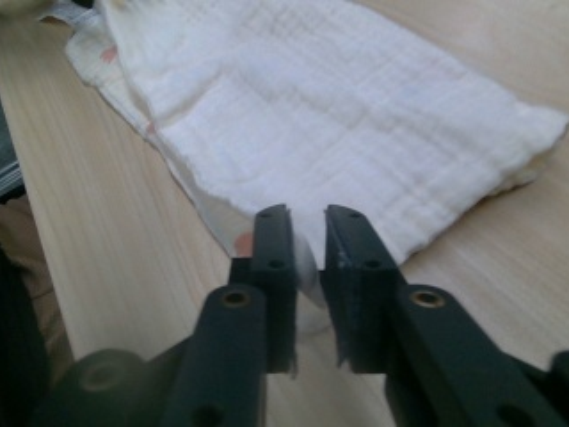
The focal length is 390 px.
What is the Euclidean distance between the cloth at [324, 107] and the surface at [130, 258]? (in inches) Approx. 4.4 inches.
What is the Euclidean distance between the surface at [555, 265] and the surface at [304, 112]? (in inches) Approx. 4.6 inches.
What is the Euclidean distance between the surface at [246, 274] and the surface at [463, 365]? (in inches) Approx. 1.7 inches.
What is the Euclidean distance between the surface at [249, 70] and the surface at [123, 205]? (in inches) Approx. 3.9 inches.
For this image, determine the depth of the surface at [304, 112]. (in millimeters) Approx. 186 millimeters.
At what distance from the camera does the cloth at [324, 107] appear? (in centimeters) Approx. 18.4 centimeters.
